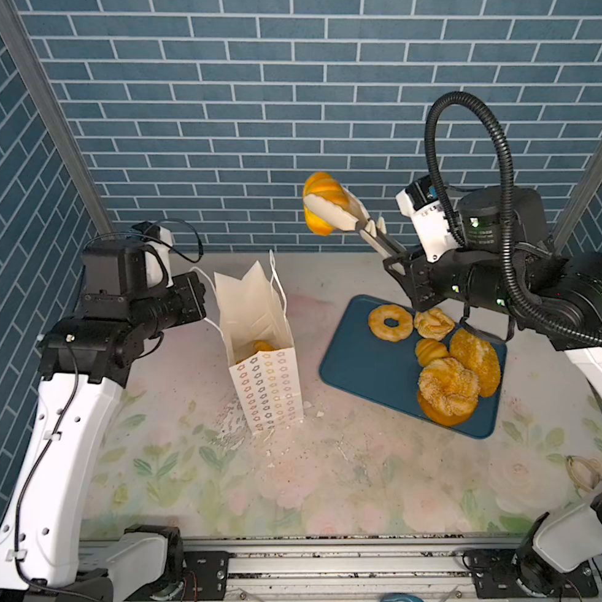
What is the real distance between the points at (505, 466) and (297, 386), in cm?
44.1
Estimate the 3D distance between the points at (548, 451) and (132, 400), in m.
0.86
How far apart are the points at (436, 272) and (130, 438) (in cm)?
72.5
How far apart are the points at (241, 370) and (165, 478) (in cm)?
31.7
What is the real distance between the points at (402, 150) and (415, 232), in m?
0.59
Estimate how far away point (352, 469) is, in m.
0.88
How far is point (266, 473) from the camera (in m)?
0.87
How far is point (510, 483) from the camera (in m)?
0.86
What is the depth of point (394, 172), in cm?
107.1
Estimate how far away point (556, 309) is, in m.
0.38
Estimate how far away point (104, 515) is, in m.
0.82
